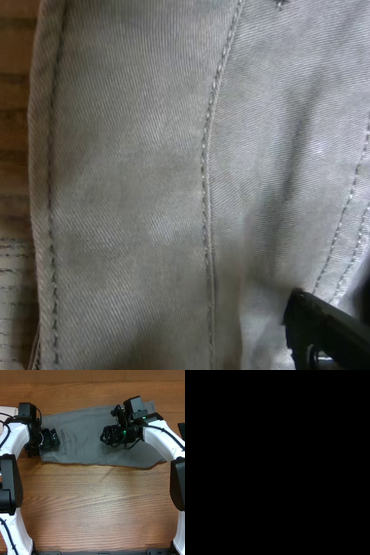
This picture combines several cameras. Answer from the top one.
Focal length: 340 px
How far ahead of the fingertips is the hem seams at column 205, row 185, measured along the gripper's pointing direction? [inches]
Roughly 0.4 in
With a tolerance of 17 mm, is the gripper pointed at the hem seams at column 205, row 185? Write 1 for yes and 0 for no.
0
